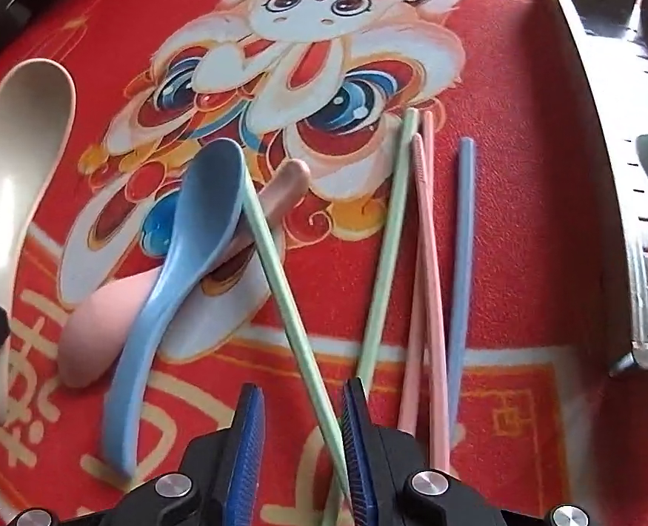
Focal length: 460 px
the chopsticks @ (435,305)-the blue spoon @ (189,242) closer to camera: chopsticks
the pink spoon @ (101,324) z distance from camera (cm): 17.5
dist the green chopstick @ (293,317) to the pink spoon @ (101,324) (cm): 8.3
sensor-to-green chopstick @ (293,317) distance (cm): 16.3
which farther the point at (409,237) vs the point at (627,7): point at (627,7)
